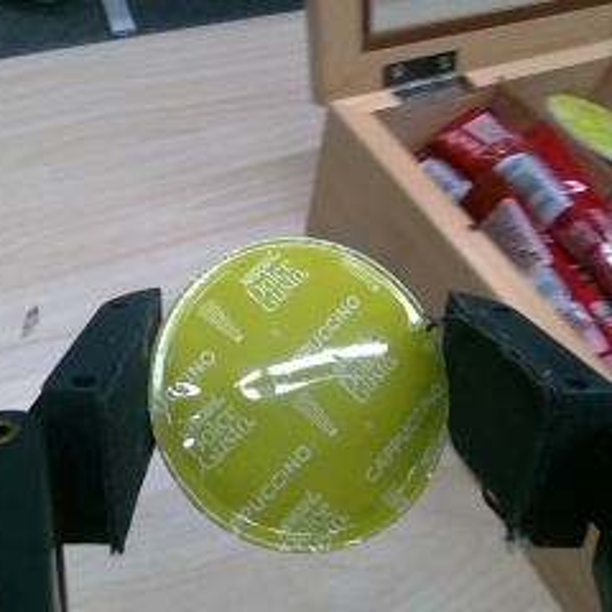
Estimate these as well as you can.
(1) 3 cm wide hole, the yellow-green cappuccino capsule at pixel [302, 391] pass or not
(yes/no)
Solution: no
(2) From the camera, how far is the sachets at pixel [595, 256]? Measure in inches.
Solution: 6.8 in
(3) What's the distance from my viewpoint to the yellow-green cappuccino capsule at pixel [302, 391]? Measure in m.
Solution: 0.088 m
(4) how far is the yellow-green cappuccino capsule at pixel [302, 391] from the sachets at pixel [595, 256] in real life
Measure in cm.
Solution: 13.4 cm
